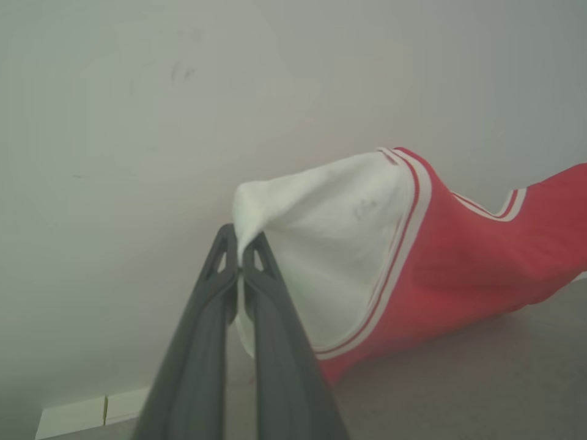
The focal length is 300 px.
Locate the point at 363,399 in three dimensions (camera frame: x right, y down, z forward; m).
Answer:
(0.059, 0.154, 0.266)

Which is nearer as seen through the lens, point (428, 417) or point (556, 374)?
point (428, 417)

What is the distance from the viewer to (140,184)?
29.7 centimetres

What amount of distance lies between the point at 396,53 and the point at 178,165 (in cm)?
26.0

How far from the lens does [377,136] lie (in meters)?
0.363

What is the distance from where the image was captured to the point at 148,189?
0.992 ft

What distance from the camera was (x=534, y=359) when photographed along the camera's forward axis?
32.6 centimetres

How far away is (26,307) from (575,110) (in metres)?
0.745

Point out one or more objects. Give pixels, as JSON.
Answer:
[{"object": "garment", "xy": [464, 263]}]

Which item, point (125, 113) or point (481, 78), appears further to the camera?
point (481, 78)

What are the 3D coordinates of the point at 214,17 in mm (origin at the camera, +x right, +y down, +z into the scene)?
(-70, -182, 252)

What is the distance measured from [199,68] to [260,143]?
0.313 ft

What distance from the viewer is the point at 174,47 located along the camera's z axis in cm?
25.2

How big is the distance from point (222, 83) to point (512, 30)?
13.50 inches

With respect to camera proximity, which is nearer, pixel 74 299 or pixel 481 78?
pixel 74 299

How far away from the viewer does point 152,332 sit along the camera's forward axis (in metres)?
0.339

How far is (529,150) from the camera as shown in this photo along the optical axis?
0.456 meters

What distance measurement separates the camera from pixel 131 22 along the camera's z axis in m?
0.232
